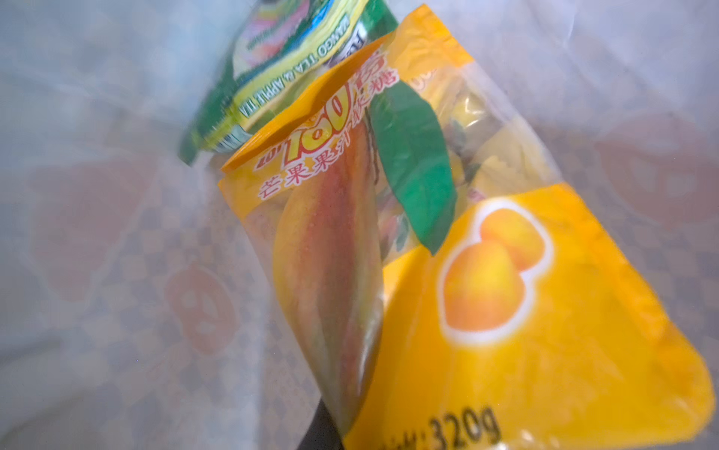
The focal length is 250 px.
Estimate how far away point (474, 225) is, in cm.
5.9
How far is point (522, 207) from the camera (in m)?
0.060
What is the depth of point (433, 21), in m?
0.097
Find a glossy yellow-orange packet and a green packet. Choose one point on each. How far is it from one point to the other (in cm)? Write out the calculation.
Glossy yellow-orange packet: pixel (423, 211), depth: about 6.7 cm
Green packet: pixel (258, 86), depth: about 12.3 cm
Offset in the image plane: about 8.8 cm
Depth offset = 12.3 - 6.7 = 5.6 cm
Straight-line distance = sqrt(offset in the image plane^2 + depth offset^2) = sqrt(8.8^2 + 5.6^2) = 10.4 cm
